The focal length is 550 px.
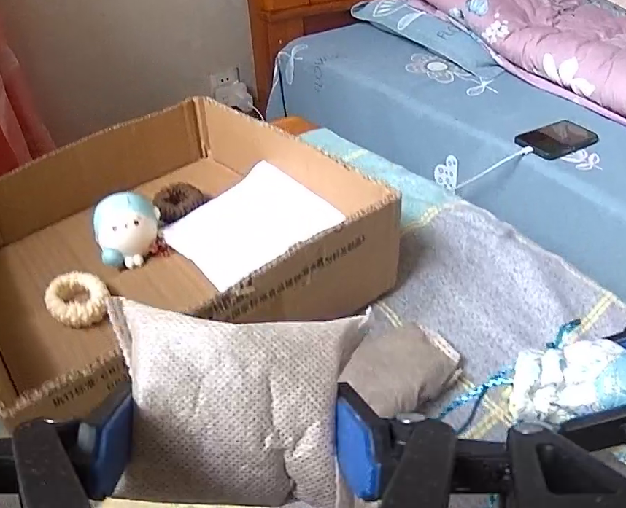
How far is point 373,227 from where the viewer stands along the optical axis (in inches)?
12.22

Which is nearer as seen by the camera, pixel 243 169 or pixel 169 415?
pixel 169 415

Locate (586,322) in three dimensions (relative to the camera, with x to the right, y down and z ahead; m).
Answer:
(0.189, 0.045, 0.338)

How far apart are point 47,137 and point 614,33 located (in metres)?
1.168

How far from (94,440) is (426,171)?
2.925 ft

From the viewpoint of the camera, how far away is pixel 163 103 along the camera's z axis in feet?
4.254

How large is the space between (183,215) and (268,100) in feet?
3.152

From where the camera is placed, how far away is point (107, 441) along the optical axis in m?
0.100

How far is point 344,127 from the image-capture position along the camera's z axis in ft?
3.549

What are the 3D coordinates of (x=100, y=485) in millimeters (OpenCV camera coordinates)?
(-40, 45, 93)

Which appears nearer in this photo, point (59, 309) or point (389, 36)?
point (59, 309)

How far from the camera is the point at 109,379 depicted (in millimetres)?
227

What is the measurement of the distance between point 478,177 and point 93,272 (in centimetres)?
58.5

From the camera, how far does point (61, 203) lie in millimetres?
420

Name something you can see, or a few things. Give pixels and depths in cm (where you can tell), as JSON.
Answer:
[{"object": "white cloth", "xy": [254, 231], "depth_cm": 37.1}, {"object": "blue plush toy", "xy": [126, 231], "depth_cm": 34.9}, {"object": "dark scrunchie", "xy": [179, 202], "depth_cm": 42.4}, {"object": "cardboard box", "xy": [301, 278], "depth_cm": 28.7}, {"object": "grey mesh sachet", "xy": [243, 395]}, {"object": "cream scrunchie", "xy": [76, 300], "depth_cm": 33.2}]

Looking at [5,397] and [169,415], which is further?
[5,397]

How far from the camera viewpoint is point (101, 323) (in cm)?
32.1

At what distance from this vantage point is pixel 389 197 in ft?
1.048
